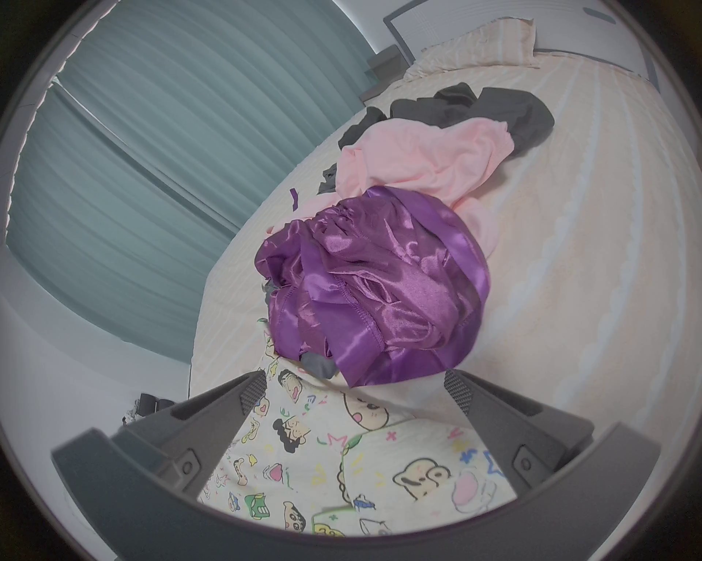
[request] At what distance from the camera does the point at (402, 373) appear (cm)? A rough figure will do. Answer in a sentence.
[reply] From where the picture was taken, the point at (402, 373) is about 15 centimeters away.
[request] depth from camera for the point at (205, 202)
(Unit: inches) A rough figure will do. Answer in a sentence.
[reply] Looking through the camera, the point at (205, 202) is about 40 inches away.
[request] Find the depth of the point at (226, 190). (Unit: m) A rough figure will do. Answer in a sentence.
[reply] In this image, the depth of the point at (226, 190) is roughly 1.07 meters.
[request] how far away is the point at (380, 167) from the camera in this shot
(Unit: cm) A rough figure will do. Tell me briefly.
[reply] The depth of the point at (380, 167) is 21 centimeters.
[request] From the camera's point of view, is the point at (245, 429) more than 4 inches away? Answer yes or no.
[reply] yes
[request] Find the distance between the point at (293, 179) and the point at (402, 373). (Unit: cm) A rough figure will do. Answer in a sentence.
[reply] A straight line from the point at (293, 179) to the point at (402, 373) would be 87 centimeters long.
